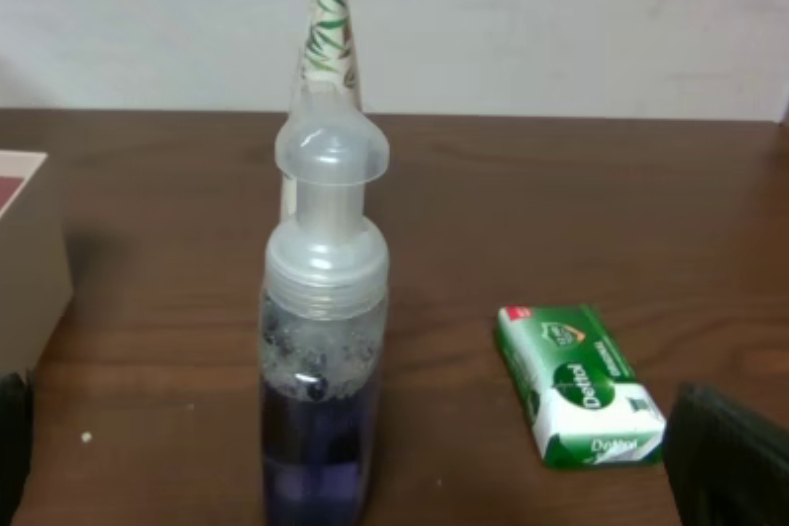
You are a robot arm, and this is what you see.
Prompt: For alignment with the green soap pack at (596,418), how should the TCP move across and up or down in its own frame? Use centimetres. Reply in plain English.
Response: In the end effector's frame, pointing the fingers straight at the green soap pack at (596,418) calls for a shift of 10.9cm to the right and 13.5cm down.

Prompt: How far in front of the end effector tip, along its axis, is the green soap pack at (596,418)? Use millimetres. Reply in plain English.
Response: Measured along the approach axis, the fingertips are short of the green soap pack at (596,418) by 144mm.

